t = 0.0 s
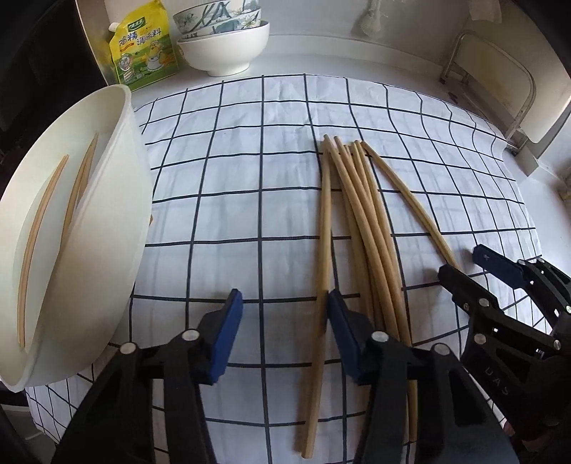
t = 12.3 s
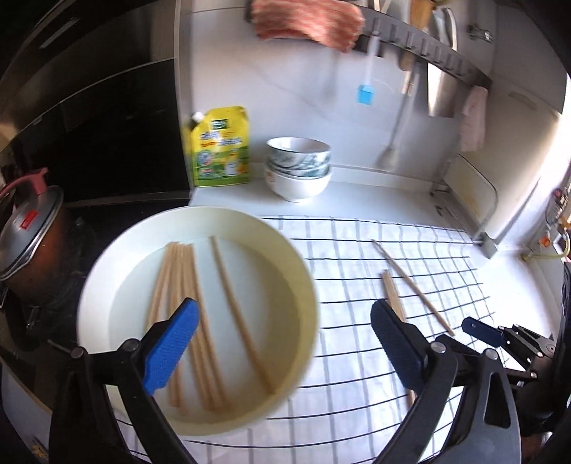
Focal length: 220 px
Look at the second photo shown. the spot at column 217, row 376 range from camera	19.3 centimeters
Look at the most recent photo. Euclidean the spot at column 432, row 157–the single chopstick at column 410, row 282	38.9 centimeters
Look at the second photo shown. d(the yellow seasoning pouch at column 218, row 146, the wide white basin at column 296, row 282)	33.3 centimeters
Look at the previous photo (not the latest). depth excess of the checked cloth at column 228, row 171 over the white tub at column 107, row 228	8.2 centimeters
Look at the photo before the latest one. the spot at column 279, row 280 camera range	12.8 centimeters
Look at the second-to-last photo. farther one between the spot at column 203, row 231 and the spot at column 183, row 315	The spot at column 203, row 231
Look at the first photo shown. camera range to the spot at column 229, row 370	10.6 centimeters
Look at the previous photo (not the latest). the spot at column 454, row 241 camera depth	14.0 centimeters
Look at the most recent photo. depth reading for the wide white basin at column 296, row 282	26.5 centimeters
